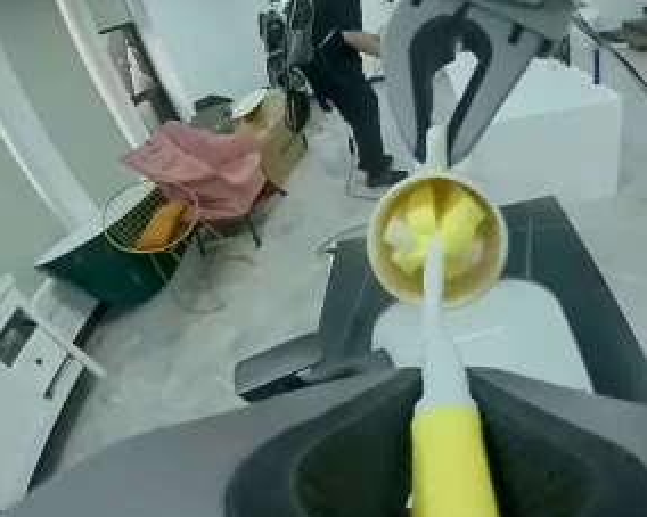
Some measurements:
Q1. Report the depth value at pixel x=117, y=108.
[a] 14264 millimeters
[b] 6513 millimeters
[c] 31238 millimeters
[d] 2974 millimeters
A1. d

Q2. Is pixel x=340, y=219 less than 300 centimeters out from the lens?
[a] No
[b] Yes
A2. b

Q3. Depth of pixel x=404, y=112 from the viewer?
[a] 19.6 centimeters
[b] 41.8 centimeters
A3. a

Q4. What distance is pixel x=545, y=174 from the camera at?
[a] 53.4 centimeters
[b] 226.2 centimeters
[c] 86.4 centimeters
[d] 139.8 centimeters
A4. d

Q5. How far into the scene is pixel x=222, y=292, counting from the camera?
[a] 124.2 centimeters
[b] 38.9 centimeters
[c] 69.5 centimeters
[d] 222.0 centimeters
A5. d

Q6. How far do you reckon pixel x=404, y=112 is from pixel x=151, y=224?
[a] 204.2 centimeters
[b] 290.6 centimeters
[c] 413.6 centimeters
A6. a

